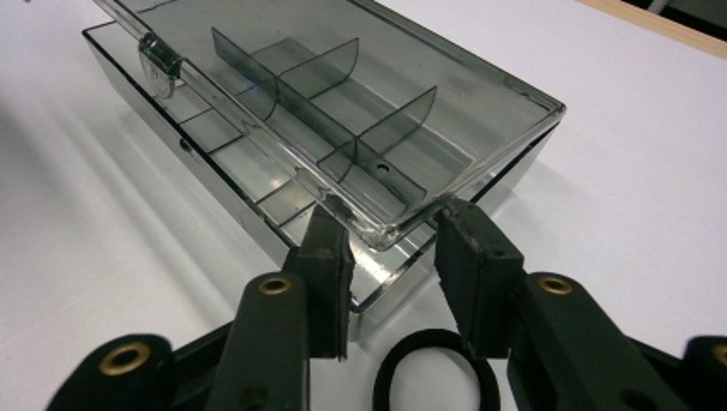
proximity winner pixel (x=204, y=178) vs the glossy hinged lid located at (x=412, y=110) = pixel (x=204, y=178)
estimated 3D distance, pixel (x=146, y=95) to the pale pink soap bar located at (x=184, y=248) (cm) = Can't see any pale pink soap bar.
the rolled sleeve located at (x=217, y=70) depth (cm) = Not in frame.
